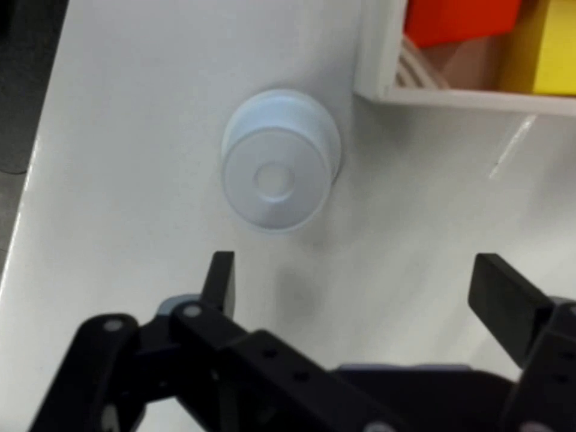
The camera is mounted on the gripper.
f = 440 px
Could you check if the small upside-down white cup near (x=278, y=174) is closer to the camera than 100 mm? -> no
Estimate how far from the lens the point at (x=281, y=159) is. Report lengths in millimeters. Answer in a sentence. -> The point at (x=281, y=159) appears at a camera distance of 143 mm.
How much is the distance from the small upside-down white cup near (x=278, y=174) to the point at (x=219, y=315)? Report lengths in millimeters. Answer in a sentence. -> A straight line from the small upside-down white cup near (x=278, y=174) to the point at (x=219, y=315) would be 53 mm long.
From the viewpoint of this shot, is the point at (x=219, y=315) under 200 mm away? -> yes
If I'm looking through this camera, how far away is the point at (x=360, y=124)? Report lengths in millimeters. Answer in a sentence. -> The photo places the point at (x=360, y=124) at a depth of 185 mm.
